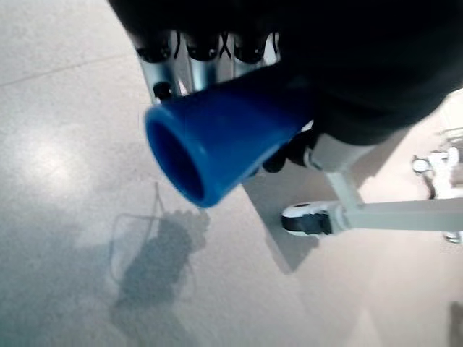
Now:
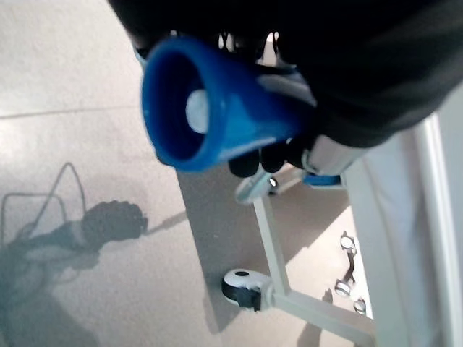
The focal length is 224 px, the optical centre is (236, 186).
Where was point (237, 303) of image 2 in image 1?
[303, 232]
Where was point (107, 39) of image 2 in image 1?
out of view
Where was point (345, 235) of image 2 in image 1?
[416, 158]
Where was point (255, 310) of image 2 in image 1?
[327, 234]
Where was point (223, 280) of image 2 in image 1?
[282, 216]
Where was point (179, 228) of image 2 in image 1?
hidden
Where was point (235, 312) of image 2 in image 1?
[305, 251]
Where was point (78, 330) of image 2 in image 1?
[145, 279]
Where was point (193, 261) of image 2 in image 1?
[243, 201]
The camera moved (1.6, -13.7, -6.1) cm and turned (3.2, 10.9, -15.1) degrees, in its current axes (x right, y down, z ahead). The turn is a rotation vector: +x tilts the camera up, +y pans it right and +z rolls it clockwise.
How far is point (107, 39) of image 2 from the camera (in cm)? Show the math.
In image 1: out of view, so can't triangulate
Estimated depth ≈ 48.7 cm
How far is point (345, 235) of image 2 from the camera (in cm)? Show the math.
In image 1: (416, 158)
Lens distortion: small
Without the rotation = (416, 158) rotated by (-3.2, -10.9, 15.1) degrees = (354, 210)
Parallax in y = 210 - 235 = -25 px
Pixels from centre = 210 - 186 = 24 px
Depth = (focal length · move down - pixels from centre · move ahead) / parallax = (224 · (-13.7) - 24 · (-6.1)) / (-25) = (-3068.8 - (-146.4)) / (-25) = -2922.4 / (-25) = 116.9 cm
